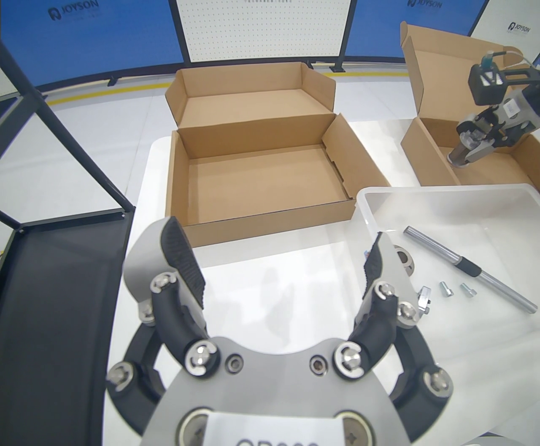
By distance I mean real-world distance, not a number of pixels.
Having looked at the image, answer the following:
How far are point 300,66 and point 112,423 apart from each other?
0.749m

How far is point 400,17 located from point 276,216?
2.620m

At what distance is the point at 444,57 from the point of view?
0.436 meters

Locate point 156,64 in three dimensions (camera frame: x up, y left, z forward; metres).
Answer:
(1.358, 0.913, 1.630)

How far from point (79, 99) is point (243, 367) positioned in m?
2.628

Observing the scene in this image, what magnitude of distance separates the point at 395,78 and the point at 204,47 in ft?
6.338

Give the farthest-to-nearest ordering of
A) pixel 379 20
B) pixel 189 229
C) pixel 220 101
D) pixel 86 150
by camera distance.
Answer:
pixel 379 20
pixel 86 150
pixel 220 101
pixel 189 229

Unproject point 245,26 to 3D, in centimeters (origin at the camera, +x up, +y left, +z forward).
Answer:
(161.2, 14.9, 155.5)

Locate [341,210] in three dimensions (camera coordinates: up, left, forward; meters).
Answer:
(0.023, -0.123, 0.320)

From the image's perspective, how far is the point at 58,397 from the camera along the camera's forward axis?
26.4 cm

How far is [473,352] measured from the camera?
241 millimetres

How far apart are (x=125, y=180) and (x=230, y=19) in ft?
4.869

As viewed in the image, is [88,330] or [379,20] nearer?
[88,330]

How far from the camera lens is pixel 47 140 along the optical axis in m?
1.426

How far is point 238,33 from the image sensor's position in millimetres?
1584

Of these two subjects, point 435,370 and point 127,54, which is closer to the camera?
point 435,370

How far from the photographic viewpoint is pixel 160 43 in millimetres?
1509

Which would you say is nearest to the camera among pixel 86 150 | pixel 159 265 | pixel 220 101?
pixel 159 265

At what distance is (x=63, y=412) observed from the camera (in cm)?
25.4

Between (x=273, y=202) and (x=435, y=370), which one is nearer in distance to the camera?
(x=435, y=370)

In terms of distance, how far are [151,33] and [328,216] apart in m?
2.084

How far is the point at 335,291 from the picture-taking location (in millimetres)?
288

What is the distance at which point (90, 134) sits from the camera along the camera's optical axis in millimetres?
1463
